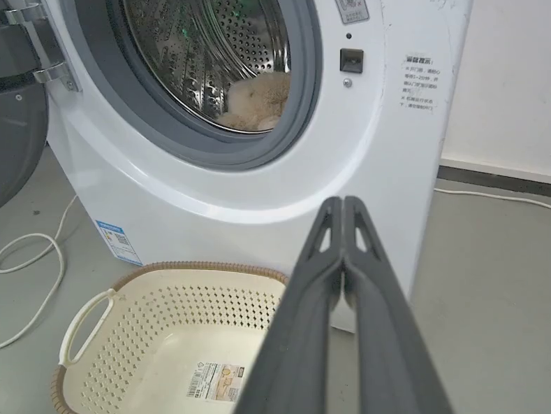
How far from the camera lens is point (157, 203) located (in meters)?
0.608

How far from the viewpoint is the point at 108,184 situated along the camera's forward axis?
25.18 inches

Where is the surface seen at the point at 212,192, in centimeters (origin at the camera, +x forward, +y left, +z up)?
(55.5, 9.3, 2.3)

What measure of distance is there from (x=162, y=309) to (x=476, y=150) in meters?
0.839

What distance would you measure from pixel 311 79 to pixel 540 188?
788 millimetres

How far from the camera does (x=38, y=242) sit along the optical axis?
952mm

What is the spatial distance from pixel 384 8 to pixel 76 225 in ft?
3.108

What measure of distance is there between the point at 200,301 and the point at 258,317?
0.107m

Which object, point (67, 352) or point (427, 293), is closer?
point (67, 352)

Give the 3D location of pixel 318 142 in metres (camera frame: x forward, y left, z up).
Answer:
(0.413, -0.052, 0.079)

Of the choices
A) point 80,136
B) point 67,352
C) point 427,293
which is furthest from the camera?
point 427,293

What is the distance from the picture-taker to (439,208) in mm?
852

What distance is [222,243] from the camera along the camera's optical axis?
59.4 centimetres

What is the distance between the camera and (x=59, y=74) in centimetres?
53.6

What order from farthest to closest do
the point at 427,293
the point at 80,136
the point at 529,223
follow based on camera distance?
1. the point at 529,223
2. the point at 427,293
3. the point at 80,136

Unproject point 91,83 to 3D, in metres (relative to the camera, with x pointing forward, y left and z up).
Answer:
(0.542, 0.258, 0.176)

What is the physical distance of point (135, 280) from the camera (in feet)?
2.003

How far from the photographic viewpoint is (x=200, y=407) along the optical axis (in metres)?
0.575

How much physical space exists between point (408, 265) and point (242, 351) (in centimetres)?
36.0

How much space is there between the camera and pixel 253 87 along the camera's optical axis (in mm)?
639

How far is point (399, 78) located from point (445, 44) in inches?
1.87

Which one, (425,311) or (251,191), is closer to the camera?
(251,191)

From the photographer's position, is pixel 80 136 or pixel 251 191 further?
pixel 80 136
